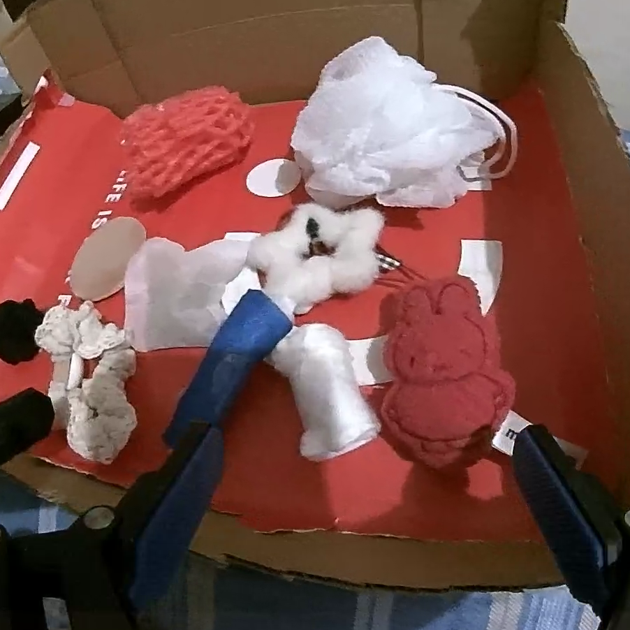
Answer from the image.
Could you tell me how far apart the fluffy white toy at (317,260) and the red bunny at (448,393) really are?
~8.0 cm.
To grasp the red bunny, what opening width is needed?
~4.0 cm.
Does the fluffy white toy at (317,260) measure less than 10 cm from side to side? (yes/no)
Yes.
